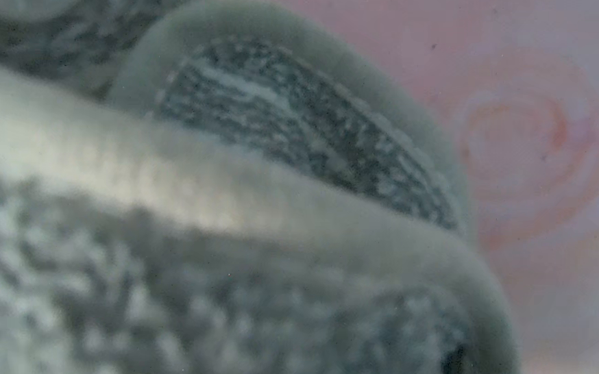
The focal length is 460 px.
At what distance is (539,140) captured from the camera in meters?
0.09

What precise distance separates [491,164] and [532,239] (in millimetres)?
17

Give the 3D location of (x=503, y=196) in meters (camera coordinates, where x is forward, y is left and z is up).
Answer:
(0.095, -0.041, -0.001)

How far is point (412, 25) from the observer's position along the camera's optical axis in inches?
3.45

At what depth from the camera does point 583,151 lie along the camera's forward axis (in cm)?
9.0

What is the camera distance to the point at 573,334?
3.99 inches

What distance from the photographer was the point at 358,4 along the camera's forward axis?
88mm

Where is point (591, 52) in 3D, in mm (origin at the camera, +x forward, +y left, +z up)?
(85, -54, 24)

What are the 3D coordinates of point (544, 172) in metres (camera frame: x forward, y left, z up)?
(0.092, -0.048, 0.003)

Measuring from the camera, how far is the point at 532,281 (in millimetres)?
99

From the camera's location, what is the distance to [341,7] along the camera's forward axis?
0.290ft

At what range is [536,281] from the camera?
0.325 feet

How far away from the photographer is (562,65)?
3.38 inches
